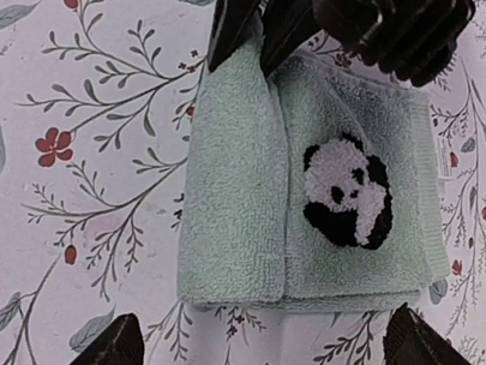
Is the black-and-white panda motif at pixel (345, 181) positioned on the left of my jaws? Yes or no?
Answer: No.
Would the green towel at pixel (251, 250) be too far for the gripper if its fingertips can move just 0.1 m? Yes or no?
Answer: No.
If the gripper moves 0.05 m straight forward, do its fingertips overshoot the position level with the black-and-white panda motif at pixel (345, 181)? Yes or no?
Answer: No.
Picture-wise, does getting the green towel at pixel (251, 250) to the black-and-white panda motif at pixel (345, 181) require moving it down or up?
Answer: Up.
